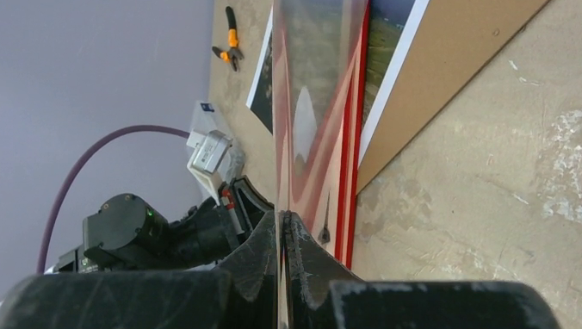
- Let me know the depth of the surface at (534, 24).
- 260 mm
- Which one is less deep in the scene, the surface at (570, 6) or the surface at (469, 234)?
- the surface at (570, 6)
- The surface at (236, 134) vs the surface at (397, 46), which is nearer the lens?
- the surface at (397, 46)
